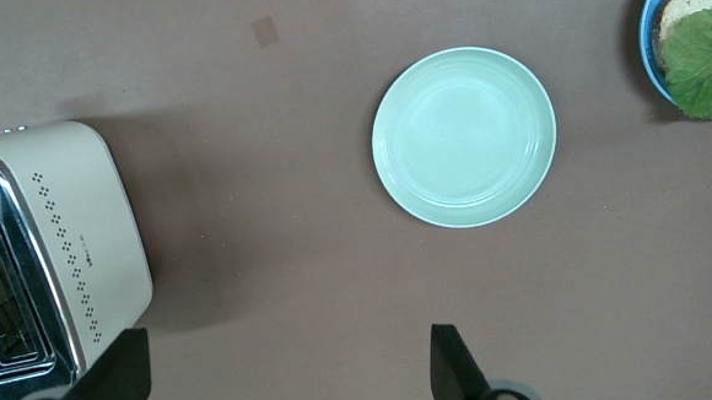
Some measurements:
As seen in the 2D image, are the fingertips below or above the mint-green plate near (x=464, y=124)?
below
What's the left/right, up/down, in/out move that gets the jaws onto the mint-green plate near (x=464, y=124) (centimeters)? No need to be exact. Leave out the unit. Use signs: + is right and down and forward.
17, -7, 37
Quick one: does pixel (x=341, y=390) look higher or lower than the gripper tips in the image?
lower
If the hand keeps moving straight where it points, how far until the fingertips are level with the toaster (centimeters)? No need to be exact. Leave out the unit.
22
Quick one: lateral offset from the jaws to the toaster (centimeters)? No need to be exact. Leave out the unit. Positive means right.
-23
